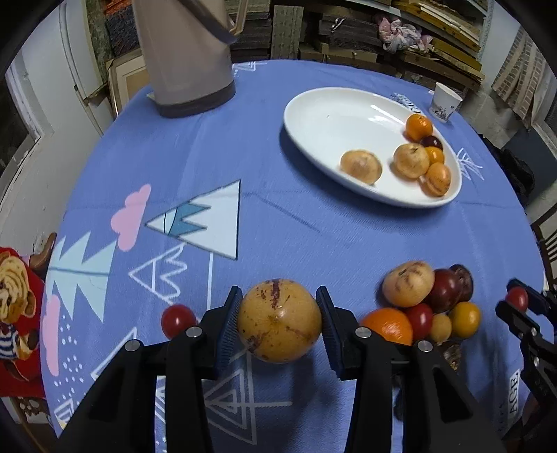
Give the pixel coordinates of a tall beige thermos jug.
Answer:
[184, 56]

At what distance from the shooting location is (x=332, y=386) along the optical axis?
0.446 feet

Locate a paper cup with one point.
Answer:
(446, 102)

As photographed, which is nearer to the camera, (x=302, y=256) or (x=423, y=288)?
(x=423, y=288)

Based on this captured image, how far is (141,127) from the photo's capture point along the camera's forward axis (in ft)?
0.953

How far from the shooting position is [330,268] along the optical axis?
0.183 m

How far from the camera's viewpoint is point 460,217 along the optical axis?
0.702ft

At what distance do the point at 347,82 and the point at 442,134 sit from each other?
241 millimetres

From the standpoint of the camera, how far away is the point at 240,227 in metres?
0.200

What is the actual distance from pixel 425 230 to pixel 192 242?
25.0 cm

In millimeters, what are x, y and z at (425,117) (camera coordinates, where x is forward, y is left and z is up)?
(241, -230, 189)

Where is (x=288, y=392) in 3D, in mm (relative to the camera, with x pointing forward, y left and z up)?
(134, -7, -120)

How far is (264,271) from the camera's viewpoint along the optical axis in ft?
0.595

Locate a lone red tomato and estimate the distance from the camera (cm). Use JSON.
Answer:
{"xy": [178, 319], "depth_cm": 13.5}

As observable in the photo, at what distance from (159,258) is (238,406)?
5.94 inches

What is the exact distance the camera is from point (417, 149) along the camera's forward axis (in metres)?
0.200

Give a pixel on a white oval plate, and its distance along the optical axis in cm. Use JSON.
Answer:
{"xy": [313, 114], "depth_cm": 27.7}

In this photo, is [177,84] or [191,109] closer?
[177,84]

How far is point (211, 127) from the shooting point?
0.916 feet

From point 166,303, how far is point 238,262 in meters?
0.076

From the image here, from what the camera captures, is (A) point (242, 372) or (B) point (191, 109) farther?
(B) point (191, 109)
